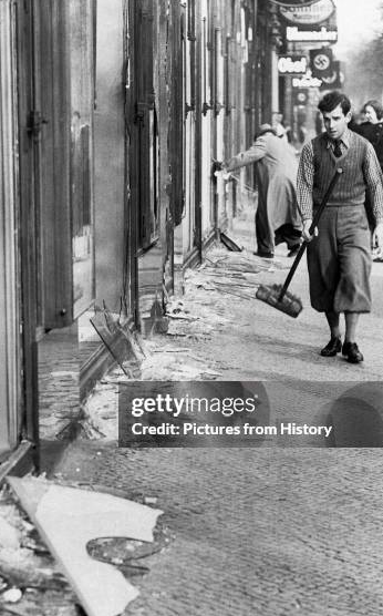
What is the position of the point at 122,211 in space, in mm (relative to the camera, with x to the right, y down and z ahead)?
(-403, -564, 8215)

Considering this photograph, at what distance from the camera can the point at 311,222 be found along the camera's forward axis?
896 cm

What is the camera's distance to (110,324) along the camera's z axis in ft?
26.1

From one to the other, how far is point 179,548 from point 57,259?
133 centimetres

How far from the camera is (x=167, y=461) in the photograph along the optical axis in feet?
19.8

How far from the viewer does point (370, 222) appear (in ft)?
29.6

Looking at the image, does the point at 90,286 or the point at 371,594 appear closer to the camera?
the point at 371,594

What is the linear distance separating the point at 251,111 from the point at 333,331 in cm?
1657

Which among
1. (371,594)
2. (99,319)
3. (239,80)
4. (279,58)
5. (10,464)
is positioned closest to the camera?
(371,594)

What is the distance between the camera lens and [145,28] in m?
8.54

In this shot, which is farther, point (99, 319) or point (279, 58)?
point (279, 58)

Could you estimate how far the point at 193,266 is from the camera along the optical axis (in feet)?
45.1

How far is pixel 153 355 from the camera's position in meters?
8.51

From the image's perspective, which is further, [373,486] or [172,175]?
[172,175]

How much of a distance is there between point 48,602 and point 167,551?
666 mm

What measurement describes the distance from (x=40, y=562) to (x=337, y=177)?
478cm

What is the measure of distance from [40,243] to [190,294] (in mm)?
6398

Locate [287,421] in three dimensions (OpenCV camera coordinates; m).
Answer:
(0.47, 0.55, 6.87)

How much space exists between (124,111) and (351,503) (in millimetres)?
3455

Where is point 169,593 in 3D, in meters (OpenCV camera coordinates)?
(-0.07, 0.87, 4.31)

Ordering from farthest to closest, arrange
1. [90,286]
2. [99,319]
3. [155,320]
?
[155,320]
[99,319]
[90,286]

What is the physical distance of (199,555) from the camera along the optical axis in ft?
15.4

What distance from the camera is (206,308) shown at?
1099 cm
